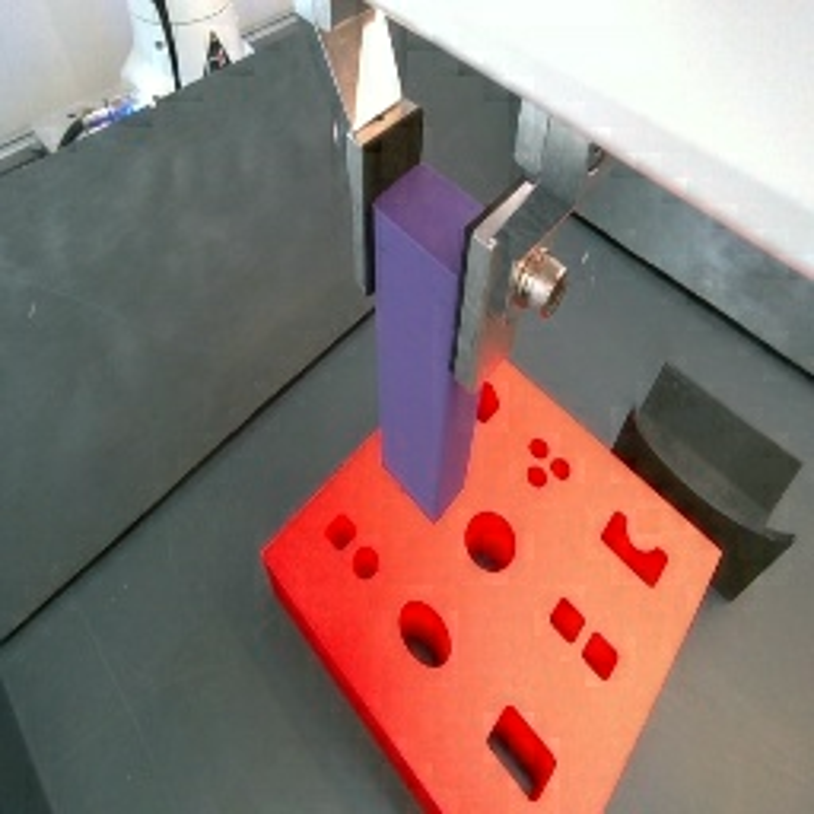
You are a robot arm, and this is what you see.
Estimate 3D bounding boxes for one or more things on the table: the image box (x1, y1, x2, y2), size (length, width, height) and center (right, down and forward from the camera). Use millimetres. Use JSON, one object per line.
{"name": "black curved block", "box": [614, 366, 801, 598], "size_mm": [119, 111, 63], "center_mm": [243, 35, 408]}

